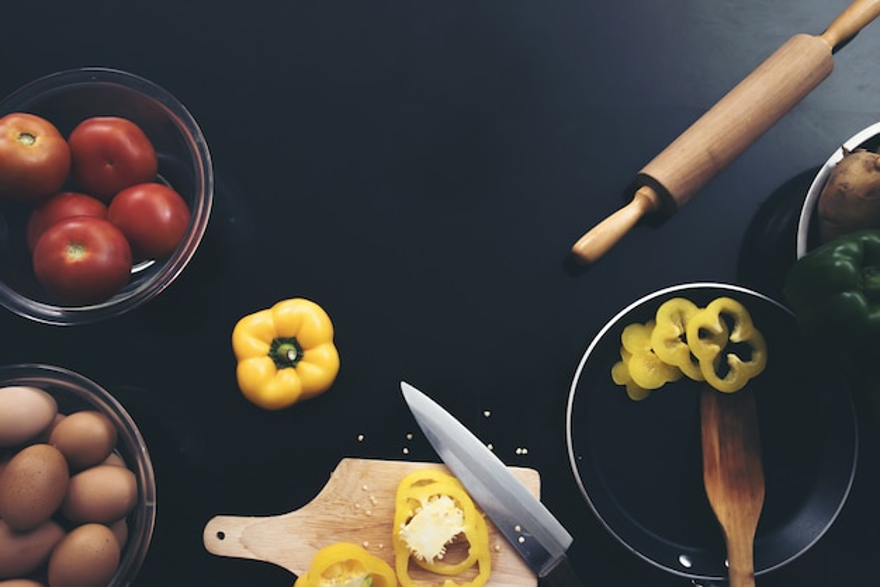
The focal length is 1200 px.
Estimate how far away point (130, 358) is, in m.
0.925
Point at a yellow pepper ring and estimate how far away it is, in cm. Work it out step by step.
Position in the image: (717, 340)
Opposite edges: (712, 302), (741, 388)
Size in the image = sqrt((741 - 712)**2 + (388 - 302)**2) = 91 px
Actual size ~ 6.6 cm
Depth = focal length * actual size / size in the image = 1200 * 6.6 / 91 = 87.0 cm
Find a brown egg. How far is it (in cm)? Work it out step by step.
Position in the image: (100, 495)
Opposite edges: (61, 509), (137, 482)
Size in the image = sqrt((137 - 61)**2 + (509 - 482)**2) = 81 px
Actual size ~ 5.6 cm
Depth = focal length * actual size / size in the image = 1200 * 5.6 / 81 = 83.0 cm
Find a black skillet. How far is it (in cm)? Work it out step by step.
Position in the image: (668, 447)
Opposite edges: (570, 450), (856, 441)
Size in the image = sqrt((856 - 570)**2 + (450 - 441)**2) = 286 px
Actual size ~ 21.7 cm
Depth = focal length * actual size / size in the image = 1200 * 21.7 / 286 = 91.0 cm
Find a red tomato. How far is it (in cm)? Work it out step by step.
Position in the image: (82, 260)
Opposite edges: (34, 259), (131, 261)
Size in the image = sqrt((131 - 34)**2 + (261 - 259)**2) = 97 px
Actual size ~ 6.7 cm
Depth = focal length * actual size / size in the image = 1200 * 6.7 / 97 = 82.9 cm
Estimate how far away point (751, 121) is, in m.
0.883
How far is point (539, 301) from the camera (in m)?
0.928
